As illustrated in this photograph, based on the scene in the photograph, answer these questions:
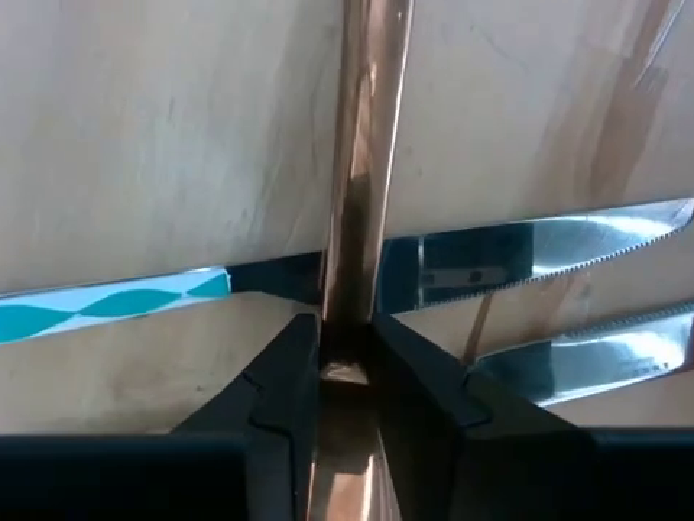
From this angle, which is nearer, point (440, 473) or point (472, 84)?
point (440, 473)

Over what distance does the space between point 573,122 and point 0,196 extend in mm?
132

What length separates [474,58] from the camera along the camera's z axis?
0.353 ft

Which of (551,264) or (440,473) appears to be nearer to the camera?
(440,473)

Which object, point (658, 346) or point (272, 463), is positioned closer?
point (272, 463)

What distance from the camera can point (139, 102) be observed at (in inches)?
3.98

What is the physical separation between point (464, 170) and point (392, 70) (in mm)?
28

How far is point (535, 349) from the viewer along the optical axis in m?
0.116

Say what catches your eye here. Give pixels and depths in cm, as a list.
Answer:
- slim copper-coloured utensil [362, 130]: 10.2 cm
- teal-and-white handle [18, 326]: 9.9 cm

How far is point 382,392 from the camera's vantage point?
9.6cm

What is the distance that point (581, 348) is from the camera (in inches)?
4.63

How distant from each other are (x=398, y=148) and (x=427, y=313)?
39 millimetres

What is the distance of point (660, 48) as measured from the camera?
112mm

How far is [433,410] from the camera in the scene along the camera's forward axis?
0.233 ft

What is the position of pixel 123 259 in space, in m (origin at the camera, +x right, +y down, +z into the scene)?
(-0.052, 0.000, 0.105)

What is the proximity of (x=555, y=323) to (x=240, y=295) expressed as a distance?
3.00 inches

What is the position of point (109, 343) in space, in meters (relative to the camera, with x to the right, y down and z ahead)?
(-0.057, 0.020, 0.108)

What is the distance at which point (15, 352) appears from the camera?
0.106m
